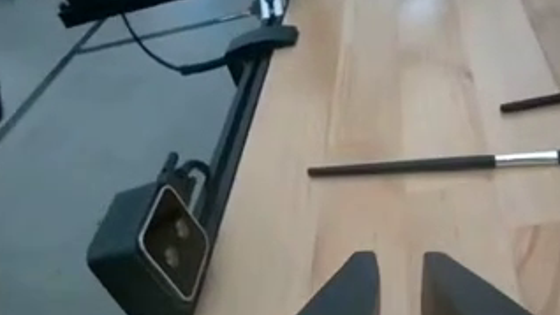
**Of point (50, 215) and point (111, 44), which sits deeper in the scene?**
point (111, 44)

**Compute the depth of point (323, 168) in camera coordinates. Use mm. Number only.**
326

**Tell me the distance between the camera and point (289, 282). Use mm. Number only.**
270

**Tell me the distance between the camera and point (386, 210). Use mm. Number only.**
285

**Estimate depth: point (534, 53). Use mm. Number only.**
350

**I'd like the distance from the camera to point (120, 43). Use mm. Number only.**
3053

